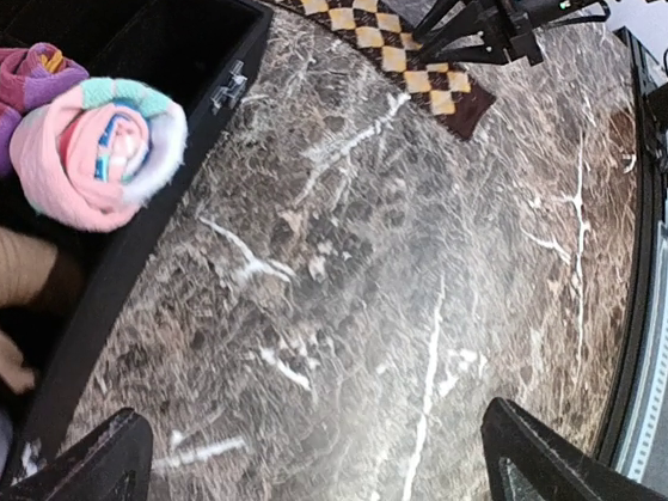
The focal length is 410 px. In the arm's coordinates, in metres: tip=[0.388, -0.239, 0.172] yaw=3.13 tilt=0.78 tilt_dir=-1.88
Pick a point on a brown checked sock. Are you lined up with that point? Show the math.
Brown checked sock: at (341, 1)
Where the gripper would land if it went straight down: (245, 383)
Error right in the picture ≈ 0.074 m
Error up in the picture ≈ 0.321 m
Picture right, in the arm's axes = (cos(yaw), sin(yaw)) = (cos(3.13), sin(3.13)) = (-1.000, 0.012)
Picture up, in the arm's axes = (-sin(yaw), cos(yaw)) = (-0.012, -1.000)
Move = error right · picture right + error up · picture up = 0.074 · (-1.000, 0.012) + 0.321 · (-0.012, -1.000) = (-0.078, -0.320) m
Target = tip + move = (0.388, -0.239) + (-0.078, -0.320) = (0.310, -0.559) m
Distance to move = √((-0.078)² + (-0.320)²) = 0.329 m
Lined up (within 0.02 m)? 0.329 ≥ 0.02, so no
